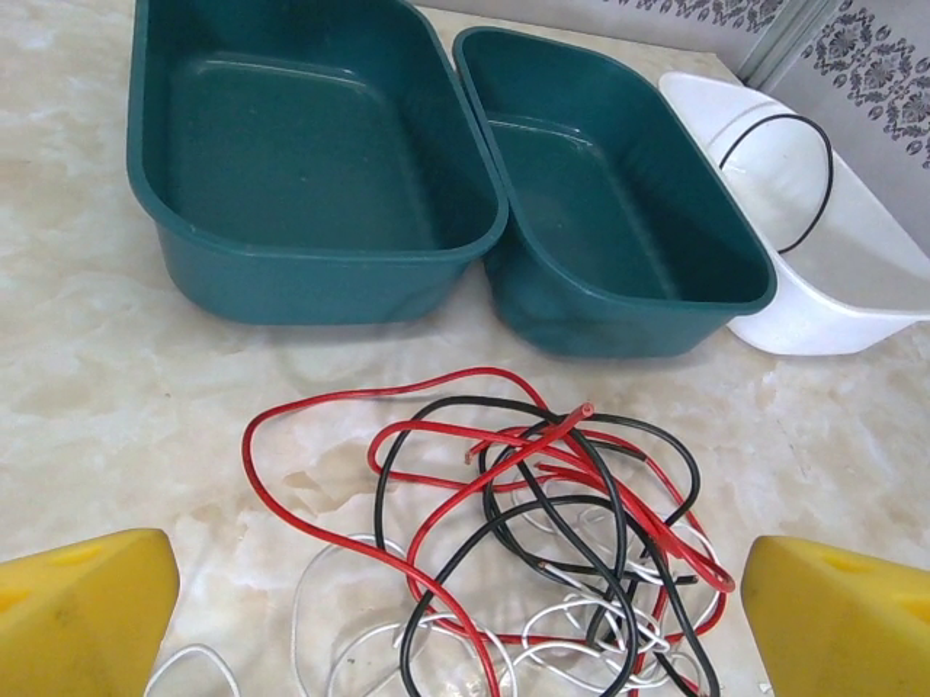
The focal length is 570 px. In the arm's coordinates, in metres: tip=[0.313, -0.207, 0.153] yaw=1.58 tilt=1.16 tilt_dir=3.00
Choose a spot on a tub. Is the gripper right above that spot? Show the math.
Tub: pixel (305, 160)
Where the gripper would land: (321, 688)
Error right in the image ≈ -0.054 m
Error up in the image ≈ 0.274 m
Image right, in the arm's axes = (cos(yaw), sin(yaw)) = (cos(1.58), sin(1.58)) = (-0.009, 1.000)
Image up, in the arm's axes = (-sin(yaw), cos(yaw)) = (-1.000, -0.009)
Move = error right * image right + error up * image up = -0.054 * (-0.009, 1.000) + 0.274 * (-1.000, -0.009) = (-0.274, -0.056) m
Target = tip + move = (0.313, -0.207) + (-0.274, -0.056) = (0.039, -0.263) m
Distance to move = sqrt((-0.274)^2 + (-0.056)^2) = 0.280 m
Lined up (within 0.02 m)? 0.280 >= 0.02, so no
